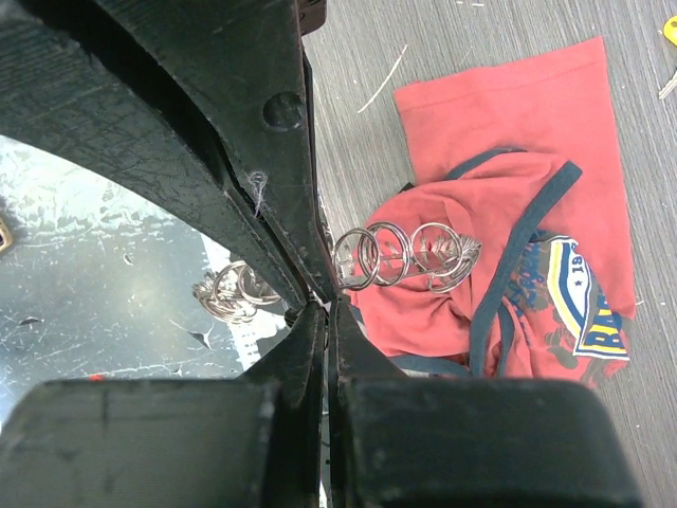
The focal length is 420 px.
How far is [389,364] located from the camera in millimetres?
87

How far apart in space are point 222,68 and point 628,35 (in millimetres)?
460

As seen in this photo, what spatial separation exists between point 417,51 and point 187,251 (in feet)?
1.030

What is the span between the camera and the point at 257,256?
11.0cm

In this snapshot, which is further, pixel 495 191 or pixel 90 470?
pixel 495 191

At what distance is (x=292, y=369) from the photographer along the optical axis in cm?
8.3

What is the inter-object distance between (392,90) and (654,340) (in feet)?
1.149

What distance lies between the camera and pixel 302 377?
0.079 metres

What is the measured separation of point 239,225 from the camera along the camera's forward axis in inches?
3.87

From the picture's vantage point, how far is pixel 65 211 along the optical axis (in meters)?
0.471

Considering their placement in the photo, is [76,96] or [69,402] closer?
[69,402]

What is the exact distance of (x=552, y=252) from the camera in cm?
35.4

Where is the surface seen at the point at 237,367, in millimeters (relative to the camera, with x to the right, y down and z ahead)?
(-105, 121, 459)

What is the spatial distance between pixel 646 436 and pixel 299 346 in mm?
469

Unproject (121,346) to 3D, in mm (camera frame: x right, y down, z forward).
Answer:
(-244, 101, 476)

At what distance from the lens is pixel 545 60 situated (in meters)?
0.384

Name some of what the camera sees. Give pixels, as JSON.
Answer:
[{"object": "keyring", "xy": [407, 254]}]

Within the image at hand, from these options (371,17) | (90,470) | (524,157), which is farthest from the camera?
(371,17)
